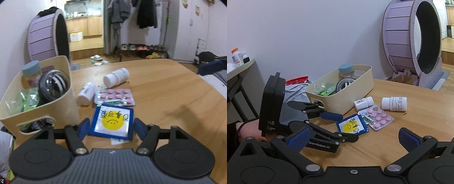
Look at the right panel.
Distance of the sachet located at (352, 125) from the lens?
30.2 cm
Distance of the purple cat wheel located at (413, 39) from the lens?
86.4 cm
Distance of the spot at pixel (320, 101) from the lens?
35.5 cm
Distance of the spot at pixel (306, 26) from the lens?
83.9 cm
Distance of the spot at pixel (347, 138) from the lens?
25.7 cm
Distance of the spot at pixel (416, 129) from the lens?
24.3 cm
